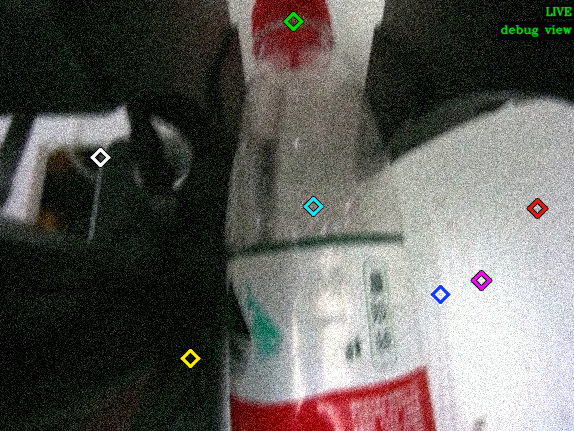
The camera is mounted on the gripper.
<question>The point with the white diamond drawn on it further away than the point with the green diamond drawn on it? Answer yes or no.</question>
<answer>Yes</answer>
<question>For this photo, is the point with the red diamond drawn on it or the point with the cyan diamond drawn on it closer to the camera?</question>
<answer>point with the cyan diamond drawn on it</answer>
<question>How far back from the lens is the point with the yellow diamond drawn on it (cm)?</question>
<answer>13.2</answer>
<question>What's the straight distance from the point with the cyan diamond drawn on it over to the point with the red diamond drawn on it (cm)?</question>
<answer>10.8</answer>
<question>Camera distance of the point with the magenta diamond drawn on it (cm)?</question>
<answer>14.2</answer>
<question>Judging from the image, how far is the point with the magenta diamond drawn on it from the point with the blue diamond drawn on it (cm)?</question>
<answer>1.7</answer>
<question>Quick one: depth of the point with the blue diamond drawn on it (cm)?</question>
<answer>14.4</answer>
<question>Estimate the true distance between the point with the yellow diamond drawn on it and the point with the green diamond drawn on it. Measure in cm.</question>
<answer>12.8</answer>
